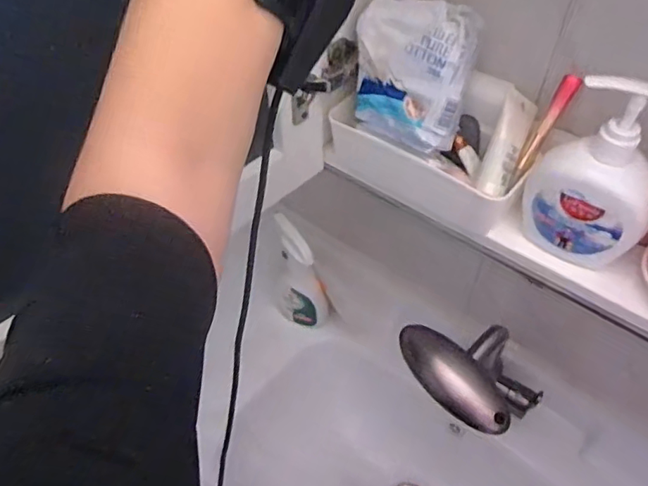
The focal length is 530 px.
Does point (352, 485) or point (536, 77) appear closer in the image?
point (536, 77)

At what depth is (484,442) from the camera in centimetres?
80.6

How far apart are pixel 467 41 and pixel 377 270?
435mm

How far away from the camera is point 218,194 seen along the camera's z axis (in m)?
0.270

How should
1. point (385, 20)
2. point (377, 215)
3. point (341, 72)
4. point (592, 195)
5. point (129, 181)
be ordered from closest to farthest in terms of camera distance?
point (129, 181)
point (592, 195)
point (385, 20)
point (341, 72)
point (377, 215)

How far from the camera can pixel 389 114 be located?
51.7 centimetres

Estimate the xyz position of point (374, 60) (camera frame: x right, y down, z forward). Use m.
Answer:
(0.048, -0.175, 0.511)

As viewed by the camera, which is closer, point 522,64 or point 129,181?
point 129,181

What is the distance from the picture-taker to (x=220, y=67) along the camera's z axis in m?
0.242

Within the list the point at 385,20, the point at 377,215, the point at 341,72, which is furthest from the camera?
the point at 377,215

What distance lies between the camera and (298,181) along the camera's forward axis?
0.592 m

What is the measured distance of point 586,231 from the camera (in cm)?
45.7

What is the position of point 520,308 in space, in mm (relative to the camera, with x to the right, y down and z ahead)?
(280, 93, 756)

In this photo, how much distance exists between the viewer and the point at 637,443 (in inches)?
26.36

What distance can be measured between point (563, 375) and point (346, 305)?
329mm

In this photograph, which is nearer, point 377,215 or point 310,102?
point 310,102

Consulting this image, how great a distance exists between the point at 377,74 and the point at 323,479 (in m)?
0.648

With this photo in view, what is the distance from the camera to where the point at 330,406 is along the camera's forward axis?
2.856 feet

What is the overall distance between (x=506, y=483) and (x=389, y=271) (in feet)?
1.158

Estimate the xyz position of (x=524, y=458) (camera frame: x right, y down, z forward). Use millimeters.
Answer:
(291, 312, 771)

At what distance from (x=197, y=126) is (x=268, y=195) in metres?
0.326

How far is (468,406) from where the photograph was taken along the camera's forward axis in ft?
1.716

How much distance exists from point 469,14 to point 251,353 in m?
0.597
